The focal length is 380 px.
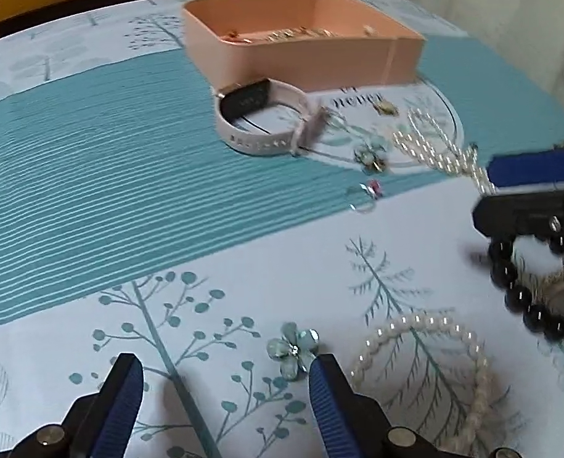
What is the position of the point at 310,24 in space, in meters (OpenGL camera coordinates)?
(0.038, 0.219, -0.366)

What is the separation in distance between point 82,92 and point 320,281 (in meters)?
0.234

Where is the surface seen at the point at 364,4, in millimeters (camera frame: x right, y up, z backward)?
(89, 221, -322)

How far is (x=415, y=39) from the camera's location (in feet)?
0.906

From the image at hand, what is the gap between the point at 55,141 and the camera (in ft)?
0.708

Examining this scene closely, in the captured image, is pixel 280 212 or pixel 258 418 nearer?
pixel 258 418

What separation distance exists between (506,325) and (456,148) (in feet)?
0.465

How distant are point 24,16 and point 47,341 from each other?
1.066 m

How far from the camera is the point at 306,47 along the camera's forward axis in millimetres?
243

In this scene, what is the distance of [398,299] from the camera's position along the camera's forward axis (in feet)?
0.557

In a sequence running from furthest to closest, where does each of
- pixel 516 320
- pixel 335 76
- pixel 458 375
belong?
pixel 335 76
pixel 516 320
pixel 458 375

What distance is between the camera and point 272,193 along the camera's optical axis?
0.202 metres

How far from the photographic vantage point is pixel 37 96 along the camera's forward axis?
25.3 cm

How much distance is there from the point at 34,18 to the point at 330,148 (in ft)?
3.362

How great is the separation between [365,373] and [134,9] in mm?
473

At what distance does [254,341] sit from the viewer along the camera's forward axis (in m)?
0.148

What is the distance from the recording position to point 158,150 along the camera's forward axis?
0.709 ft

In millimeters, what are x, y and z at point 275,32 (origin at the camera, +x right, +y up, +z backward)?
(1, 203, -354)

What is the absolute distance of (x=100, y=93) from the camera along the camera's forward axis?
0.840ft

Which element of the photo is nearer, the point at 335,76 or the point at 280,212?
the point at 280,212

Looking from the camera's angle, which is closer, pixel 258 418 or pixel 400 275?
pixel 258 418

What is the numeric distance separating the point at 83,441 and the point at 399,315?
0.138 meters

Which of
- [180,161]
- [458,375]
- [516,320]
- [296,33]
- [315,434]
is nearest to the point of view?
[315,434]
